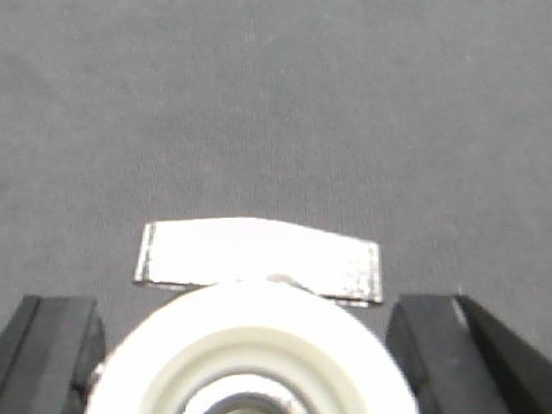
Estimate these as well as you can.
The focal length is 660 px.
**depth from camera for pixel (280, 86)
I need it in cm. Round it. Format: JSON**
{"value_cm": 50}

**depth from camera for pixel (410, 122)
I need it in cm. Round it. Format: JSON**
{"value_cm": 47}

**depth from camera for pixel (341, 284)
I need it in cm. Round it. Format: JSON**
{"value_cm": 11}

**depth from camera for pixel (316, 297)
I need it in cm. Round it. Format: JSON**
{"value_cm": 10}

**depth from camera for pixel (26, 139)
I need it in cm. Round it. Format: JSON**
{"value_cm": 45}

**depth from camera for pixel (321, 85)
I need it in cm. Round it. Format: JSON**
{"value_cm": 50}

